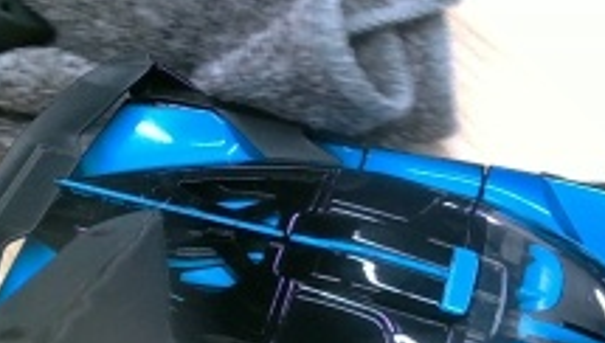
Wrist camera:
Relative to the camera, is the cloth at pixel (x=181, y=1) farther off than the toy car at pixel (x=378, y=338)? Yes
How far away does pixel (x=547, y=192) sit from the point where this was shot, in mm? 112 millimeters from the camera.
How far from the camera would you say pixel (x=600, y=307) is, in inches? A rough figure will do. Its depth is about 4 inches.
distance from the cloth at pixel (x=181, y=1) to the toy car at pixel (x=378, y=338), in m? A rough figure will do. Estimated: 0.08 meters.
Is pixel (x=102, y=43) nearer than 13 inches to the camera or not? Yes
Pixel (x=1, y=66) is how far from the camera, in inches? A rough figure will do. About 6 inches.
